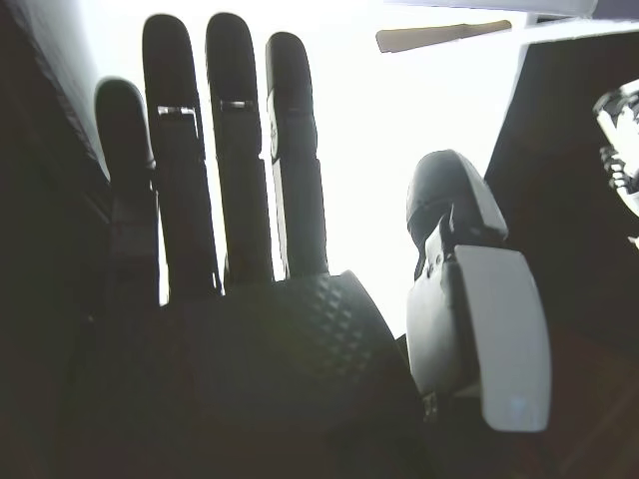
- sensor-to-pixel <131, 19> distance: 23.0 centimetres
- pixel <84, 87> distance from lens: 23.8 centimetres
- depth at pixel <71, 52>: 22.4 centimetres
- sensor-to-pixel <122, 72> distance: 24.4 centimetres
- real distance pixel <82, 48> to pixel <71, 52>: 0.8 centimetres
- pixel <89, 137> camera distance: 25.9 centimetres
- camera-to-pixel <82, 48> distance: 22.6 centimetres
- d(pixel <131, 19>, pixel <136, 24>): 0.4 centimetres
